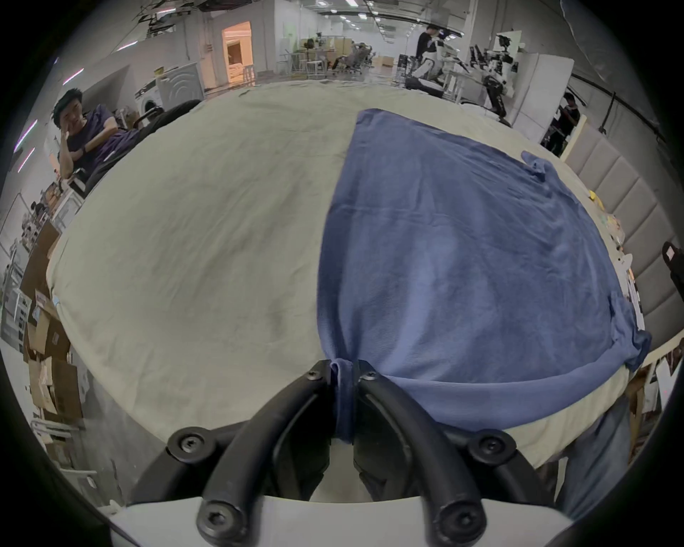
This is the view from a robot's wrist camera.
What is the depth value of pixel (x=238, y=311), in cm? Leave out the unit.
12.4
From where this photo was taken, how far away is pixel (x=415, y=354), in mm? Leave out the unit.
121
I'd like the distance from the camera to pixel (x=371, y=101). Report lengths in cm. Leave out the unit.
38.9
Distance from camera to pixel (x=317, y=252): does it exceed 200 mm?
No.
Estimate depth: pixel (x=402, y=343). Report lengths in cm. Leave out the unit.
12.5
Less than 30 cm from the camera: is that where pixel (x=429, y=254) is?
Yes.
